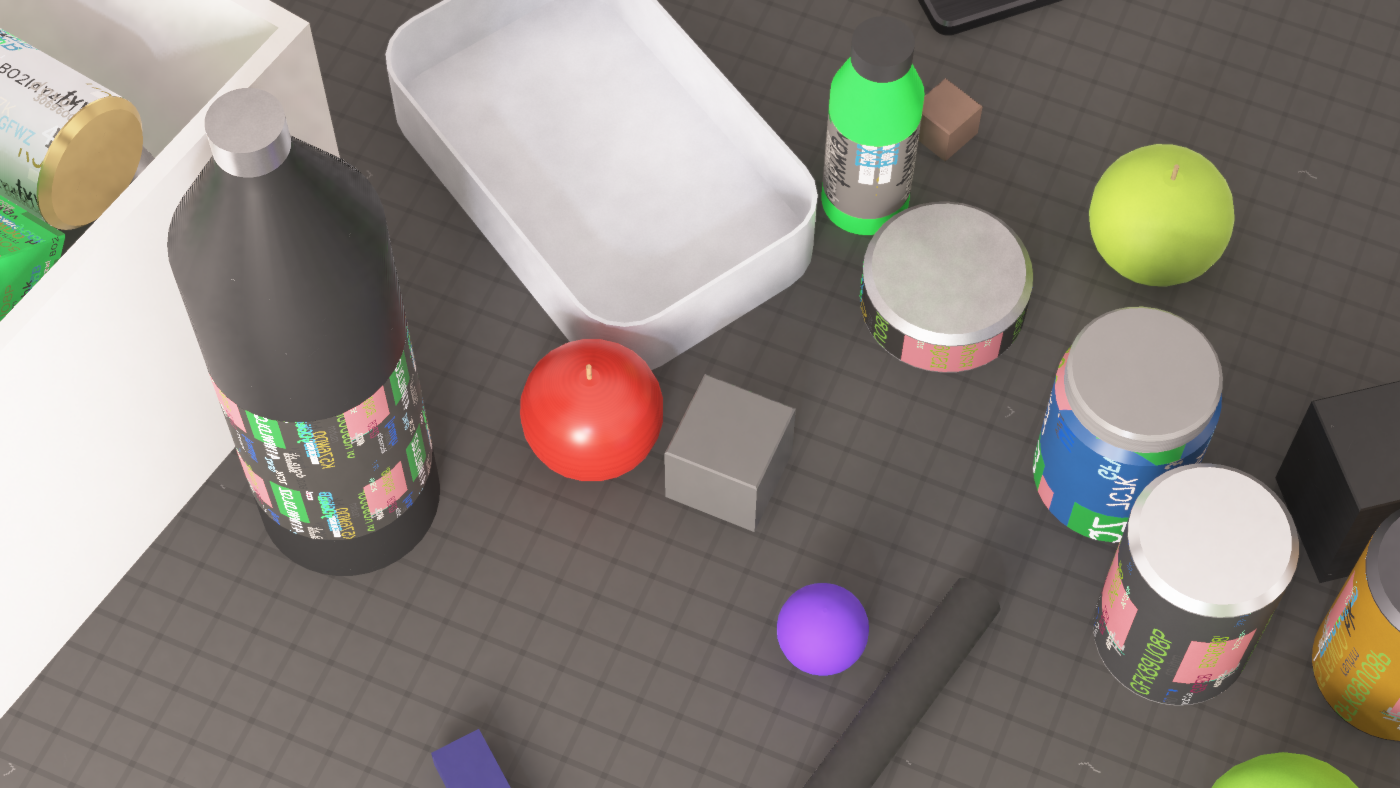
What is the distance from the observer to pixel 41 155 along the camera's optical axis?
40.55 inches

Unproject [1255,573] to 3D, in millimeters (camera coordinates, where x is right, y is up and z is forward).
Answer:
(239, -77, 1012)

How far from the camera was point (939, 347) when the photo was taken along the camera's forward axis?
1.160m

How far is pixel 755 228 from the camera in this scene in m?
1.224

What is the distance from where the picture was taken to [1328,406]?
108.6cm

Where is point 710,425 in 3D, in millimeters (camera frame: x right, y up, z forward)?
(5, -15, 1117)

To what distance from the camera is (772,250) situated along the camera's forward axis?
3.829 ft

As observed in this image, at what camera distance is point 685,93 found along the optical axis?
1266mm

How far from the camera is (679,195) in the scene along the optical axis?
123.4 centimetres

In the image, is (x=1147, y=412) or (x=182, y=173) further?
(x=1147, y=412)

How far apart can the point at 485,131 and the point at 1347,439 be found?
474mm

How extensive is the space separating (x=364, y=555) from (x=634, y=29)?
1.135 ft

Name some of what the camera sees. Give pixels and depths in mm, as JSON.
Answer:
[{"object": "bottle", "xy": [872, 128], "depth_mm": 1144}]

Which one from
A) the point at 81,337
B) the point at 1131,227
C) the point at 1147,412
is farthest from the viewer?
the point at 1131,227

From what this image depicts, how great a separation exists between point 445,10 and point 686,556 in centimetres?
32.7

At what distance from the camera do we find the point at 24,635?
1074 mm

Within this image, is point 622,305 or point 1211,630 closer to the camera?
point 1211,630

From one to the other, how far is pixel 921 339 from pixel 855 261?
78 millimetres
